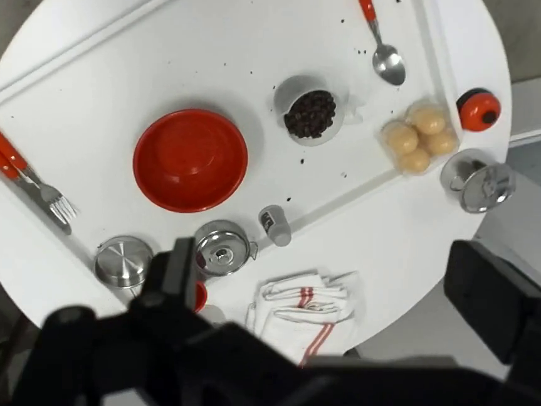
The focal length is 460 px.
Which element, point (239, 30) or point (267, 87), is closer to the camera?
point (239, 30)

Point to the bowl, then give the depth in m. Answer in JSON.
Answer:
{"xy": [190, 161], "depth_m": 0.693}

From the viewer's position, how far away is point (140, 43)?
0.593 m

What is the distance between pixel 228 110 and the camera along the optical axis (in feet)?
2.205

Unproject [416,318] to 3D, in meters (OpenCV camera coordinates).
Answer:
(0.407, 0.324, 1.330)

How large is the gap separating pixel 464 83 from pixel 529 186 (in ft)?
2.634

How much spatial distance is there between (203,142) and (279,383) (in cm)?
62.0

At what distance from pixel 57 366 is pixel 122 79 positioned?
579 mm

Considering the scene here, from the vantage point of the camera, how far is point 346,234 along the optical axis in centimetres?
87.0

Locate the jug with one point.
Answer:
(292, 92)

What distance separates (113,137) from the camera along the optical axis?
0.646 meters

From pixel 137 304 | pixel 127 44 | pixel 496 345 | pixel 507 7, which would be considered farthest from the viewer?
pixel 507 7

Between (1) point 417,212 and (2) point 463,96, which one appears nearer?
(2) point 463,96

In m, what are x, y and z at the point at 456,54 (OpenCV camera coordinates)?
(0.284, -0.227, 0.733)

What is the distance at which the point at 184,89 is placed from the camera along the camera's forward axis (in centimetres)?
63.9

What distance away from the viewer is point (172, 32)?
598mm

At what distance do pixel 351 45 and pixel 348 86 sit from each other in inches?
2.40

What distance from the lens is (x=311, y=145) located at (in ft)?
2.307

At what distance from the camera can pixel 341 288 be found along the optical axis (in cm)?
93.7
